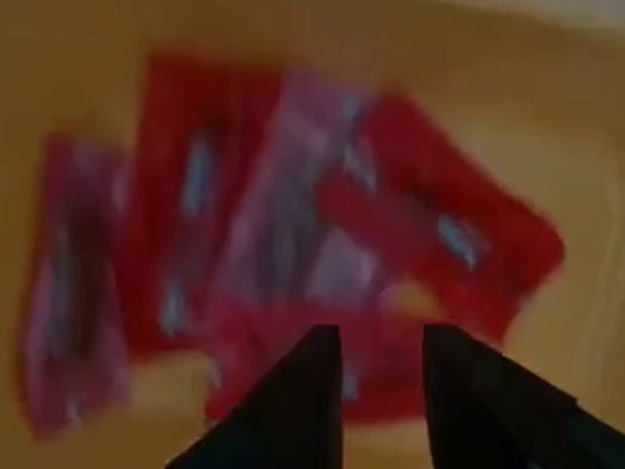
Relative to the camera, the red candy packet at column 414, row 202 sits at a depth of 11 in.
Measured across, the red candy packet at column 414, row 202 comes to 2 in.
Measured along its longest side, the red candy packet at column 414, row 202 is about 4 in.
